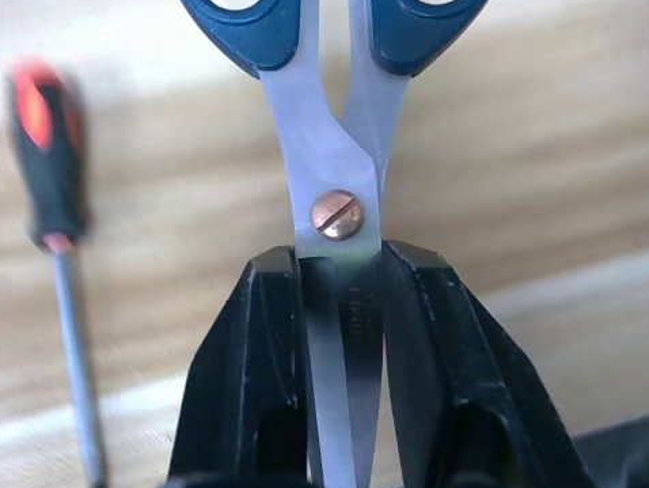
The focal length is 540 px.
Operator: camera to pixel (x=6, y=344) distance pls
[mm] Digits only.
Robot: 184
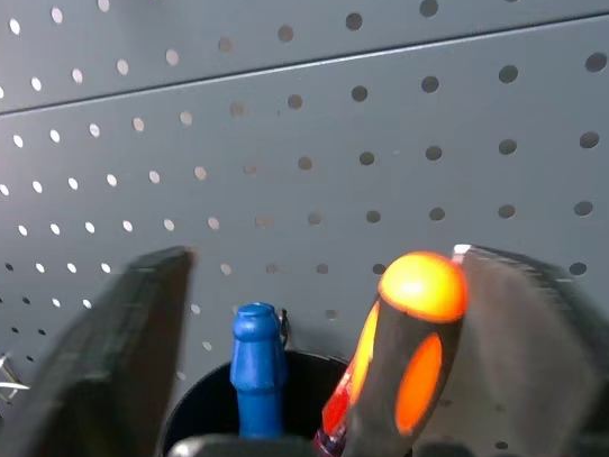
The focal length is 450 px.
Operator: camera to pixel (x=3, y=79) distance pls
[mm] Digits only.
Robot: 231
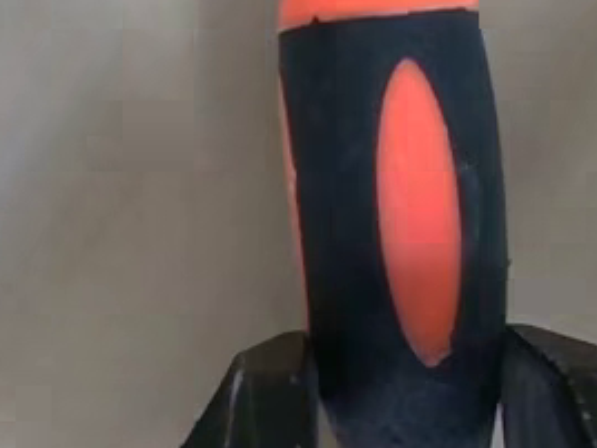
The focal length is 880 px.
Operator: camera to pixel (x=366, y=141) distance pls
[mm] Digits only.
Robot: 88
